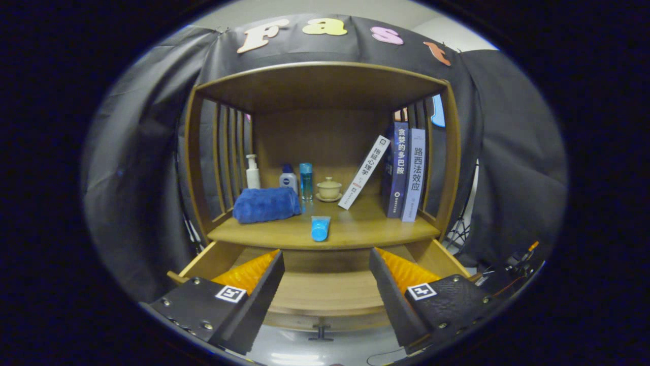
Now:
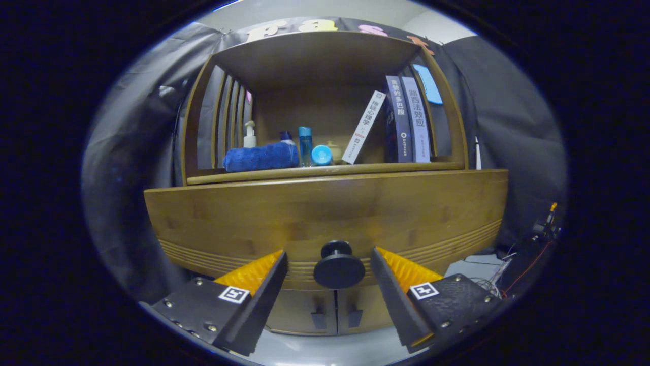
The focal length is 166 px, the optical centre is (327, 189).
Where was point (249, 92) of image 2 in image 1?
[247, 114]
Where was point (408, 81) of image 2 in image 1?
[416, 135]
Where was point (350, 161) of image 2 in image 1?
[346, 207]
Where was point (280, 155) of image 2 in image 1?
[283, 209]
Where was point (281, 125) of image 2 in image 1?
[282, 152]
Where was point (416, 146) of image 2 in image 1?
[405, 207]
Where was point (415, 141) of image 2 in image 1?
[406, 202]
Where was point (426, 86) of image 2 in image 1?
[437, 107]
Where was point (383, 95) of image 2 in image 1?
[386, 142]
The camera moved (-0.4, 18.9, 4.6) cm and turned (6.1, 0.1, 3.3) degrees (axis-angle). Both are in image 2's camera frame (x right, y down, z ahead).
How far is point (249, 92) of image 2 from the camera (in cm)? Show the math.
In image 1: (247, 114)
Lens distortion: too large to triangulate
Depth by eye ≈ 48.6 cm
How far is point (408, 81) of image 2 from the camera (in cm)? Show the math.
In image 1: (416, 135)
Lens distortion: too large to triangulate
Depth by eye ≈ 28.9 cm
